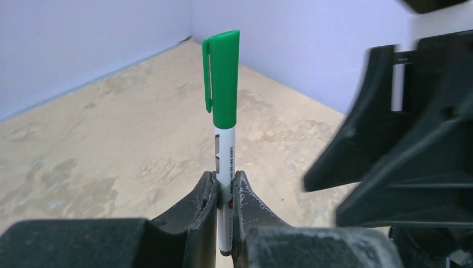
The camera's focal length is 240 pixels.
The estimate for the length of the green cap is 0.040 metres.
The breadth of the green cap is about 0.014 metres.
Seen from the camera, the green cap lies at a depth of 0.094 metres.
